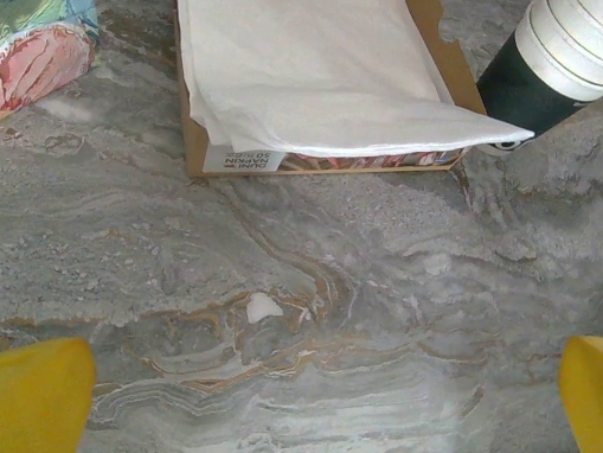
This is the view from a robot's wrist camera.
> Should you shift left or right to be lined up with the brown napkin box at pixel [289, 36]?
left
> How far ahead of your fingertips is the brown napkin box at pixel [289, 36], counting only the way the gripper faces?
29.8 cm
